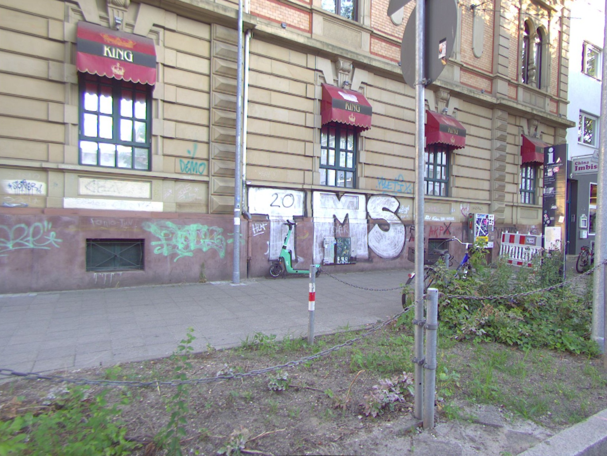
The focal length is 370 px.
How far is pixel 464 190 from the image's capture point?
11492mm

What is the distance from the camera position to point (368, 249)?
9539mm

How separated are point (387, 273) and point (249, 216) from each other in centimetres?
360

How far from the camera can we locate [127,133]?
6.94m

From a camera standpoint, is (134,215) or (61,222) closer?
(61,222)

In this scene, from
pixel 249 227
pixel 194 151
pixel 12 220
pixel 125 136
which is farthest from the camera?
pixel 249 227

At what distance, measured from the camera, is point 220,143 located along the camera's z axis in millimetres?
7529

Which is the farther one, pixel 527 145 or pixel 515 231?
pixel 527 145

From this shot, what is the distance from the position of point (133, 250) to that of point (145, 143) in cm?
191

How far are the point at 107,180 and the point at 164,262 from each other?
1.68 meters

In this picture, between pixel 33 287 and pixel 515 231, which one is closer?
pixel 33 287

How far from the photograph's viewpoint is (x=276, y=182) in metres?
8.26

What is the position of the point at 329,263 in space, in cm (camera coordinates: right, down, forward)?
(64, 81, 895)

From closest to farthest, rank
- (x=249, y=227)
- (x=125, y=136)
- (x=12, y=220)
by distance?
1. (x=12, y=220)
2. (x=125, y=136)
3. (x=249, y=227)

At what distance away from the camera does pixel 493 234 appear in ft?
39.2

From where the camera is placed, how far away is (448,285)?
16.4 feet

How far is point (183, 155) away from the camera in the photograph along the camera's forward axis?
7.37 metres

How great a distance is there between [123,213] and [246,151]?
8.71ft

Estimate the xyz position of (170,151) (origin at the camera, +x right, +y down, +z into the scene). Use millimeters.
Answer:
(-2499, -1376, 7199)

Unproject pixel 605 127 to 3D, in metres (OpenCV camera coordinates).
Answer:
(3.31, -1.06, 3.94)

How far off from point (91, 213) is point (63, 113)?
1.63 metres

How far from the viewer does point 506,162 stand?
12504mm

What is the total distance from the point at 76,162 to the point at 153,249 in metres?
1.89
